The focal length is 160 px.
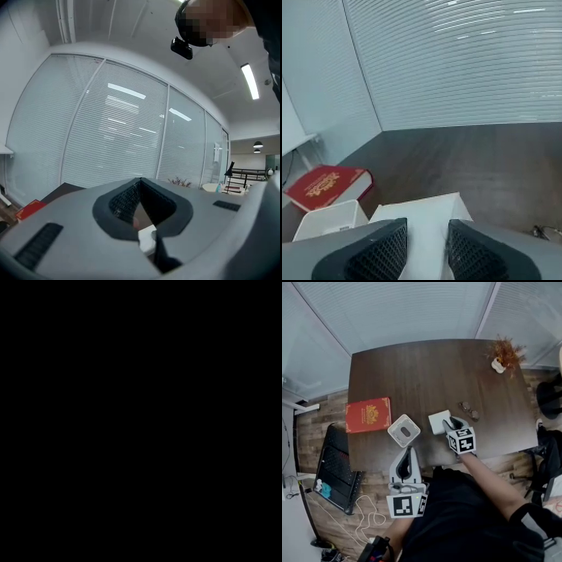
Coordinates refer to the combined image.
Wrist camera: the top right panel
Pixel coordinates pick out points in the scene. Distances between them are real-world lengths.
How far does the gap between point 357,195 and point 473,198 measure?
28.1cm

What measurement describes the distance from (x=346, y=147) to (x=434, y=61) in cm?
98.4

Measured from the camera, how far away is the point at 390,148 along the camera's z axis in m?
0.636

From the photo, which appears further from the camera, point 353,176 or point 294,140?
point 294,140

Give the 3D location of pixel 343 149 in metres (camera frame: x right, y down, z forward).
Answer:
(-0.676, 0.078, 1.268)

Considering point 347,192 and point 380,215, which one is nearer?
point 380,215

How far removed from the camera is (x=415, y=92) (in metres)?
0.788

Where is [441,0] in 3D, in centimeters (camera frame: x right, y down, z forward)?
(7.8, -59.1, 53.1)

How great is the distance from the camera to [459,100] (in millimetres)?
715

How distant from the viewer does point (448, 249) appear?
0.314ft

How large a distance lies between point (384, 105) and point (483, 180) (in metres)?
0.738

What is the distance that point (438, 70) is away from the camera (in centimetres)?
69.0

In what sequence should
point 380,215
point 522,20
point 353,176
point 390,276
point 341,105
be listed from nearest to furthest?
point 390,276
point 380,215
point 353,176
point 522,20
point 341,105

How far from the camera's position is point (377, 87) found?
865mm

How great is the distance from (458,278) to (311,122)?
5.350 ft

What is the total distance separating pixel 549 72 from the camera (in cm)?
49.7

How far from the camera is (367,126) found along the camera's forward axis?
1036mm
